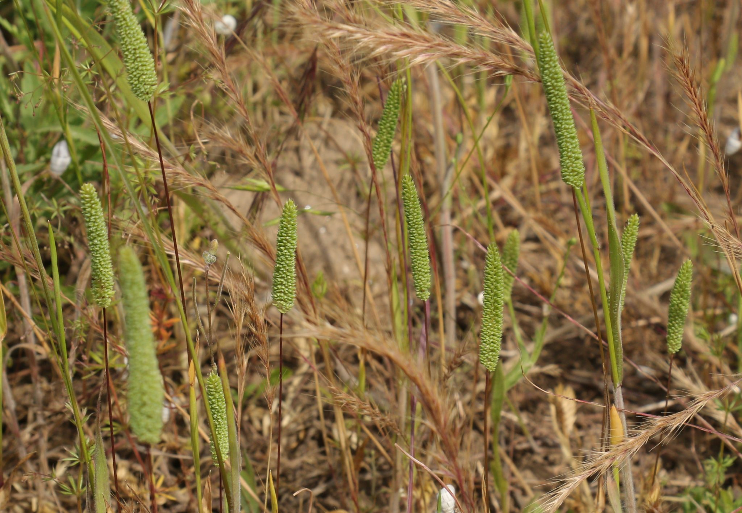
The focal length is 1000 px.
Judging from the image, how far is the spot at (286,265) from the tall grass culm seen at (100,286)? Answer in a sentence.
They're about 5 cm apart.
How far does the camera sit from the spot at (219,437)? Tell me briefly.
28 cm or so.
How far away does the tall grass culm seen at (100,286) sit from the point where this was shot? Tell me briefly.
Roughly 27 cm from the viewpoint.
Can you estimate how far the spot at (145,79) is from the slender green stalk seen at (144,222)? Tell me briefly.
Estimated: 4 cm.
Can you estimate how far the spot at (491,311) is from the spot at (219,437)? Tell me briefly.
Estimated: 9 cm.
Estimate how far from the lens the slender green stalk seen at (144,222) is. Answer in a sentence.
The camera is 26 cm from the slender green stalk seen at (144,222).
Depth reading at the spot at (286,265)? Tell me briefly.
Maybe 28 cm.
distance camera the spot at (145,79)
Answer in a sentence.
The spot at (145,79) sits about 26 cm away.
